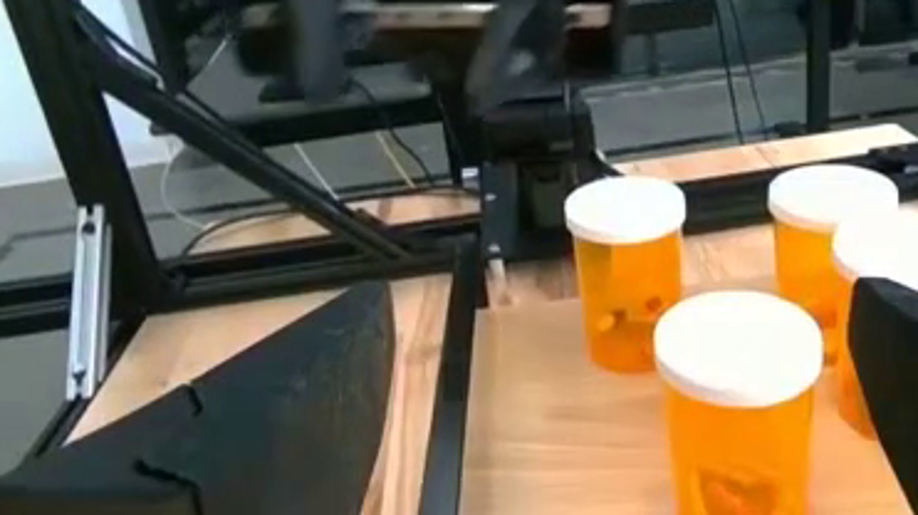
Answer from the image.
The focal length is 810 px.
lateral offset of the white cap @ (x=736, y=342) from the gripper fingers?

For the white cap @ (x=736, y=342): 1.5 in right.

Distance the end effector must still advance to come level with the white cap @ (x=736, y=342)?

3.7 in forward.

